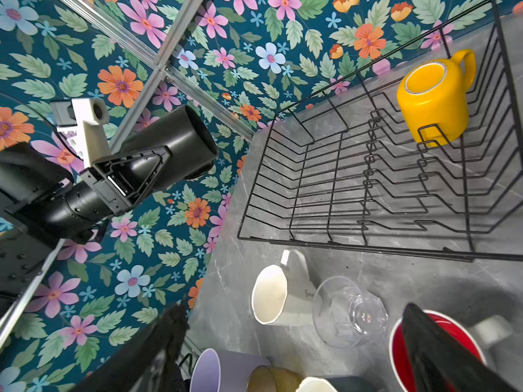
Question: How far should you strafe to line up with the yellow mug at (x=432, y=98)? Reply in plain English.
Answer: In the left-right direction, the yellow mug at (x=432, y=98) is displaced from the claw by 189mm to the right.

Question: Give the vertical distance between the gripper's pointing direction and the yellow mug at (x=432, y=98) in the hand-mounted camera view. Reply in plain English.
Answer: In tool coordinates, the vertical delta from the gripper's pointing axis to the yellow mug at (x=432, y=98) is 58mm up.

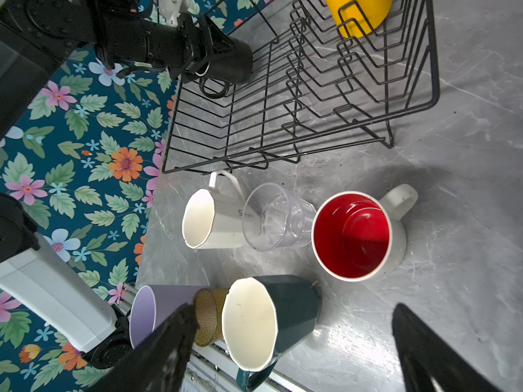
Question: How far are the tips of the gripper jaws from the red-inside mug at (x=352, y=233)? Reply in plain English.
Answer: The Euclidean distance from the gripper fingertips to the red-inside mug at (x=352, y=233) is 215mm.

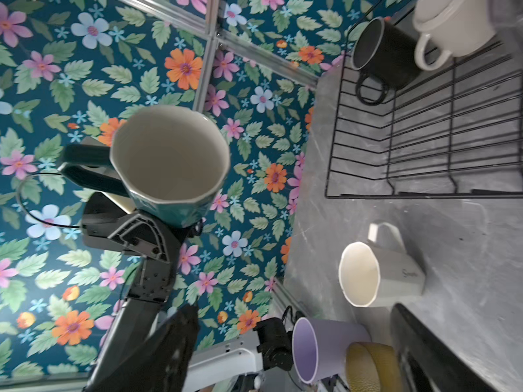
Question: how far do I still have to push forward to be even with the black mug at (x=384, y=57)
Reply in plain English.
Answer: Projected onto the approach axis, the distance from the fingertips to the black mug at (x=384, y=57) comes to 352mm.

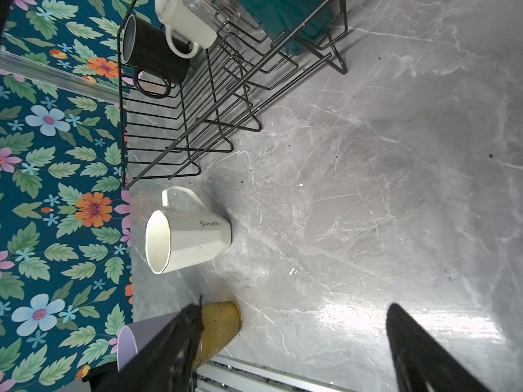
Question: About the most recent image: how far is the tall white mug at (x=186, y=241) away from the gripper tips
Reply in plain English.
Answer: The distance from the fingertips to the tall white mug at (x=186, y=241) is 258mm.

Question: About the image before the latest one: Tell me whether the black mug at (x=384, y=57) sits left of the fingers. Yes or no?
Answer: No

